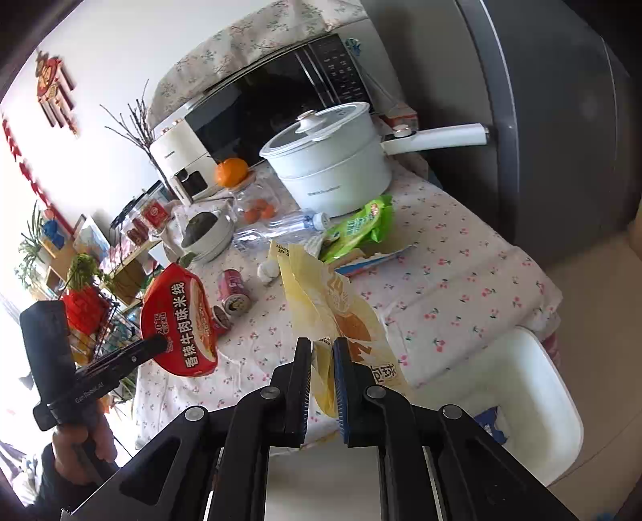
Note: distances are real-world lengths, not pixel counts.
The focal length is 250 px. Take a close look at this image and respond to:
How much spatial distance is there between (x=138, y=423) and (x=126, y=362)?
0.359 m

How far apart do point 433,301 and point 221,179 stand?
0.526 m

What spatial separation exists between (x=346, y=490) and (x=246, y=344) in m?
0.411

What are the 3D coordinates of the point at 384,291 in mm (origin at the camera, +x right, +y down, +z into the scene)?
(84, 14, 329)

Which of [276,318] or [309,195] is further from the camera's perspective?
[309,195]

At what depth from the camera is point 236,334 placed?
1.325ft

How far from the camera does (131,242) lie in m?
0.828

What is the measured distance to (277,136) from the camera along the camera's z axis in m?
0.478

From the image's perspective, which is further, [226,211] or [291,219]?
[226,211]

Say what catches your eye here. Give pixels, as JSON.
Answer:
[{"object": "pale bread bag", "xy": [341, 313]}]

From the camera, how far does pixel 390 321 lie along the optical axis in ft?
0.968

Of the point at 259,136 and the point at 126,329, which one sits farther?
the point at 126,329

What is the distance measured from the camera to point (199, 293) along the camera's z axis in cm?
23.1

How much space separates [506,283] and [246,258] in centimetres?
51.0

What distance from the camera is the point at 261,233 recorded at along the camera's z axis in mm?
482

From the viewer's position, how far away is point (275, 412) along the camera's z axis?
0.073 meters

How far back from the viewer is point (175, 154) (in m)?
0.619

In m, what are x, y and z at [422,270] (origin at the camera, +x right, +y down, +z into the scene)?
(0.137, -0.015, 0.320)
